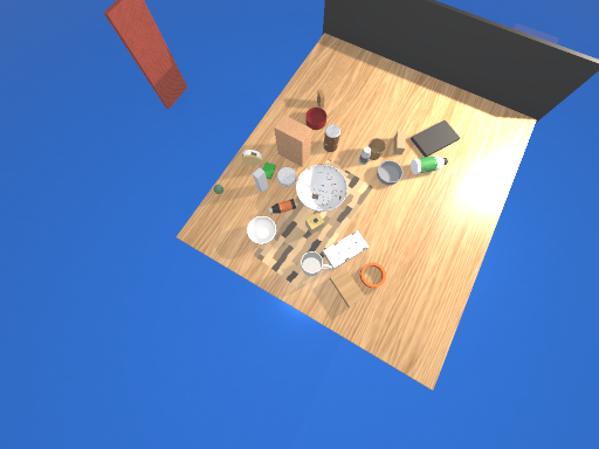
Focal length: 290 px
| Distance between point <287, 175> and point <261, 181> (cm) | 13 cm |
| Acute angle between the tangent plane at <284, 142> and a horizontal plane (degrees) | 90 deg |
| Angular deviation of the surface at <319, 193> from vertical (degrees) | 90 deg |
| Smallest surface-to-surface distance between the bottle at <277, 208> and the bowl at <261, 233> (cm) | 3 cm |
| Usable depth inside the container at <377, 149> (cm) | 7 cm |
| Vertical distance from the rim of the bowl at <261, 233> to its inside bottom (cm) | 5 cm |
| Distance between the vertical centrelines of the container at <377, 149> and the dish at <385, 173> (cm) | 12 cm |
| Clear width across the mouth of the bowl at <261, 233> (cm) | 11 cm |
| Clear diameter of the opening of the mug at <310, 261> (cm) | 8 cm |
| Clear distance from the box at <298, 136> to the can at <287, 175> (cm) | 4 cm |
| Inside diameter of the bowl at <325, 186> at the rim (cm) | 21 cm |
